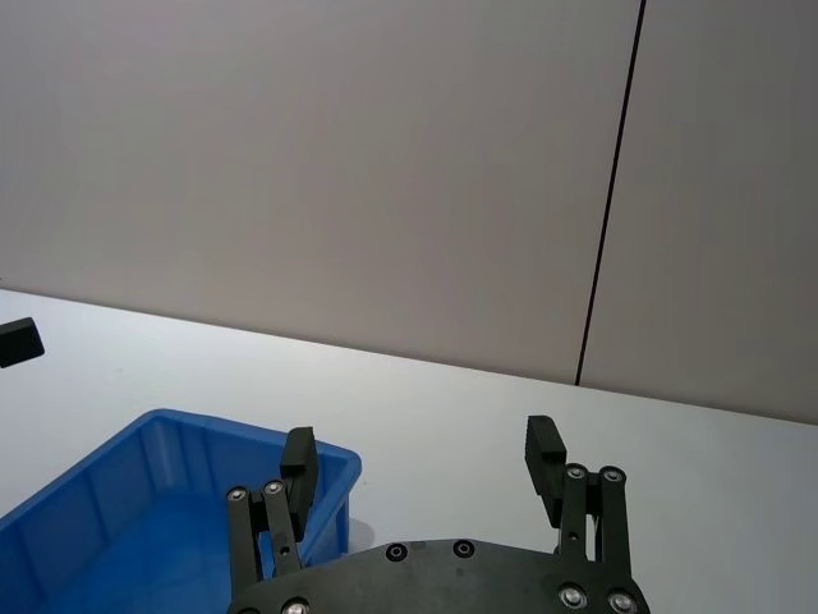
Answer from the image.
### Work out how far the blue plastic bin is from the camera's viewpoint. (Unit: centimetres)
The blue plastic bin sits about 36.7 cm away.

